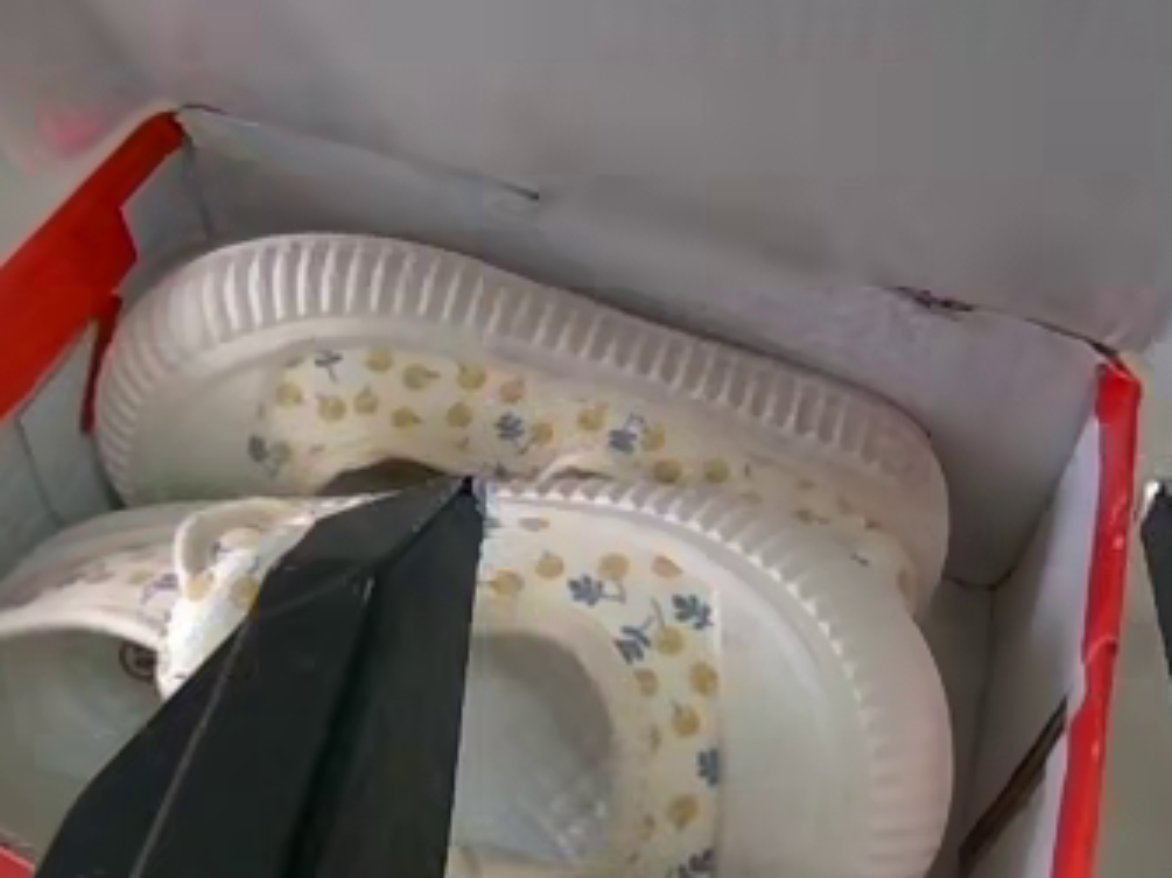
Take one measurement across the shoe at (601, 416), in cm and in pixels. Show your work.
True size ≈ 12.6 cm
Edge pixels: (109, 351), (934, 461)
Size in pixels = √((934 − 109)² + (461 − 351)²) = 832 px
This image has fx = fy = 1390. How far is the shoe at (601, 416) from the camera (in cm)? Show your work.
Depth = focal length × true size ÷ size in pixels = 1390 × 12.6 ÷ 832 = 21.1 cm
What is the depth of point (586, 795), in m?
0.164
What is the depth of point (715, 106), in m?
0.179
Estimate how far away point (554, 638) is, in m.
0.163
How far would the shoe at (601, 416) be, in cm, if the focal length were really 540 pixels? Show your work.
Depth = focal length × true size ÷ size in pixels = 540 × 12.6 ÷ 832 = 8.2 cm
